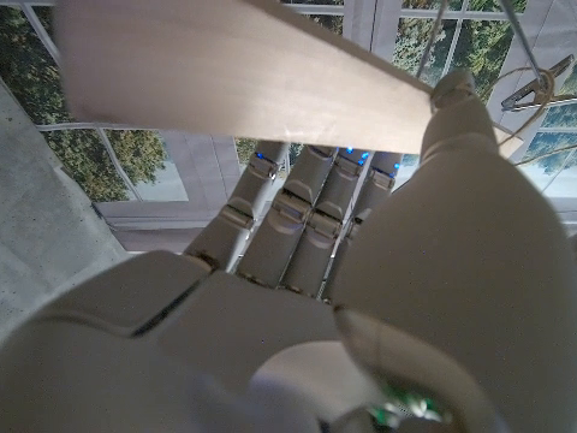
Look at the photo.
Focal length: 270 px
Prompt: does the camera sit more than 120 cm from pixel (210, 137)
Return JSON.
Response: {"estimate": false}

